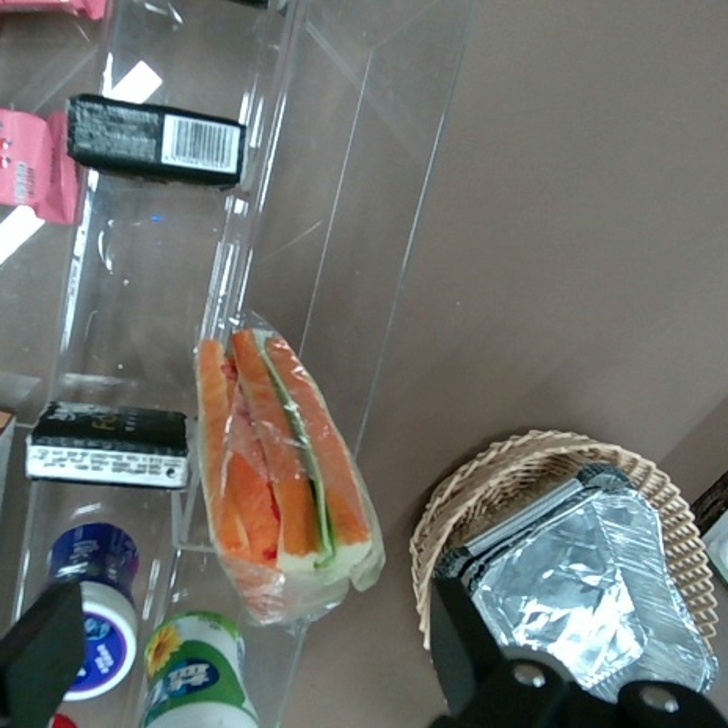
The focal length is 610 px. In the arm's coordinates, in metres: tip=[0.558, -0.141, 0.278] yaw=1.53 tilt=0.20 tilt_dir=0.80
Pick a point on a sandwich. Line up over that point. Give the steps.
Sandwich: at (280, 462)
Where the gripper would land: (248, 496)
Gap right in the image ≈ 0.013 m
Gap up in the image ≈ 0.007 m
Image right, in the arm's axes = (cos(yaw), sin(yaw)) = (cos(1.53), sin(1.53)) = (0.041, 0.999)
Image up, in the arm's axes = (-sin(yaw), cos(yaw)) = (-0.999, 0.041)
Move = gap right * image right + gap up * image up = 0.013 * (0.041, 0.999) + 0.007 * (-0.999, 0.041) = (-0.006, 0.013) m
Target = tip + move = (0.558, -0.141) + (-0.006, 0.013) = (0.552, -0.128) m
Length of the move = sqrt((-0.006)^2 + 0.013^2) = 0.014 m
Lined up already (within 0.02 m)? 0.014 < 0.02, so yes
